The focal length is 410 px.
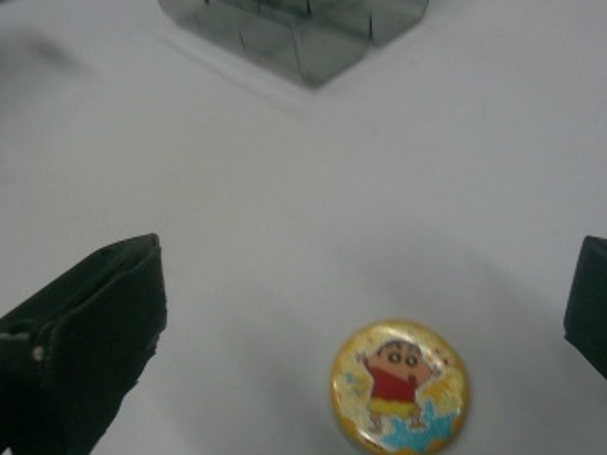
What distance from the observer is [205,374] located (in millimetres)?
153

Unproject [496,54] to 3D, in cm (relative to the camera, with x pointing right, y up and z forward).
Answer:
(12.1, 10.9, 25.3)

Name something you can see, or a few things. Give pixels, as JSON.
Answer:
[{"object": "tray", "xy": [300, 29]}]

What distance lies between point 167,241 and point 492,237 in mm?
146

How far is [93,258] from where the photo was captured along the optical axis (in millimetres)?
78

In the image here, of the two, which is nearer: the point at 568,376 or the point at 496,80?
the point at 568,376

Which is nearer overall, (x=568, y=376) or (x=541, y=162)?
(x=568, y=376)

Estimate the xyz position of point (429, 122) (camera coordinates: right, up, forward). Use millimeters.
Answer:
(69, 58, 222)

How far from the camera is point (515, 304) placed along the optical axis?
0.491ft

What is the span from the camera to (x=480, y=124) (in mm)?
215

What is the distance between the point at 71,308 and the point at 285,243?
126mm

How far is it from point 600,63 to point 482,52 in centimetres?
6.6

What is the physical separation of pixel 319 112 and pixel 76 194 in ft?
0.47

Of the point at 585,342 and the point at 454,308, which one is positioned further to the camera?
the point at 454,308

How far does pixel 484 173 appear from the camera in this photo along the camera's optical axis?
7.59 inches

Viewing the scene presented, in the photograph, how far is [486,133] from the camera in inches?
8.23

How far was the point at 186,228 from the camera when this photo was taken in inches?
7.95

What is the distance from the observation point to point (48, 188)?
0.24m
